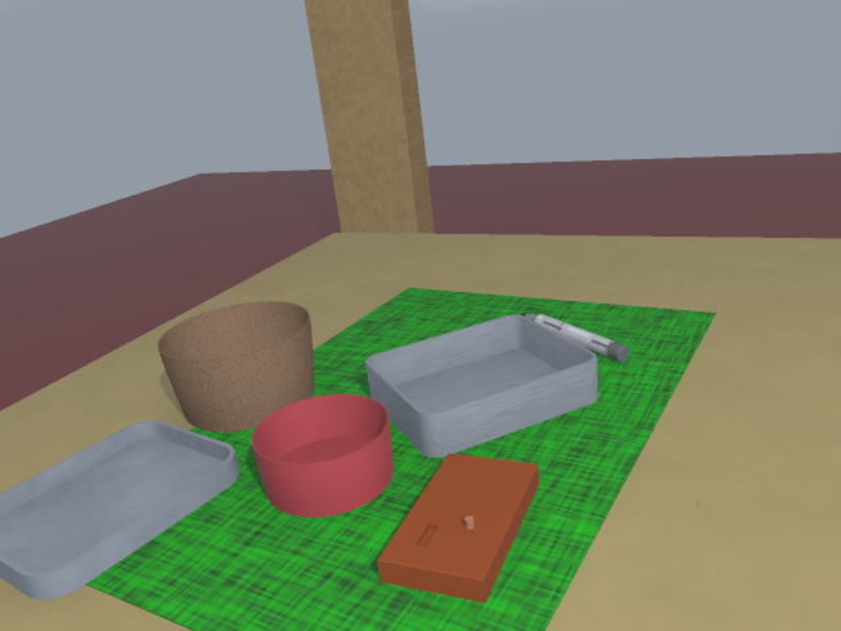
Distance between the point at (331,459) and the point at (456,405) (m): 0.112
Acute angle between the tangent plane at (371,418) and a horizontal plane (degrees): 88
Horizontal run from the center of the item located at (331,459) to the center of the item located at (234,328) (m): 0.177
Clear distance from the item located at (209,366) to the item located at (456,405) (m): 0.054
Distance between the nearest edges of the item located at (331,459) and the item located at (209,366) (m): 0.059
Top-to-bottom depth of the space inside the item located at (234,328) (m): 0.070
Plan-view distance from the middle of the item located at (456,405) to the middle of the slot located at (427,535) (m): 0.212
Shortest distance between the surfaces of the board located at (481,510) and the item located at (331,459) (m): 0.038
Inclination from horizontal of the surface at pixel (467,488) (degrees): 0
